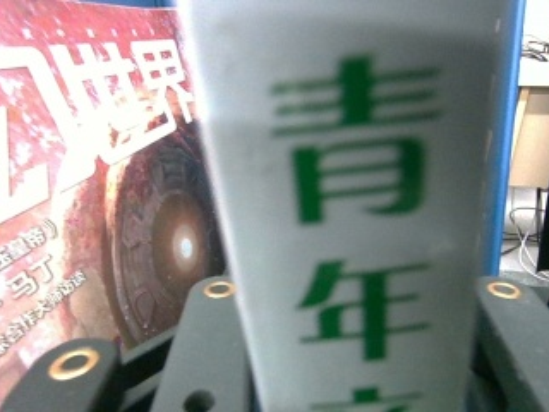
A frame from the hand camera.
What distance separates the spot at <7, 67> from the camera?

0.106 metres

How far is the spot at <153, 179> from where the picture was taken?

0.159 metres

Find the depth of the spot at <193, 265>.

0.179 metres

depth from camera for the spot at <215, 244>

0.202 metres

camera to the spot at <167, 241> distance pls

0.162 metres

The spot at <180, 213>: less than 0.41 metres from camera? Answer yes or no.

yes

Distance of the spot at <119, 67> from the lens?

0.149 metres

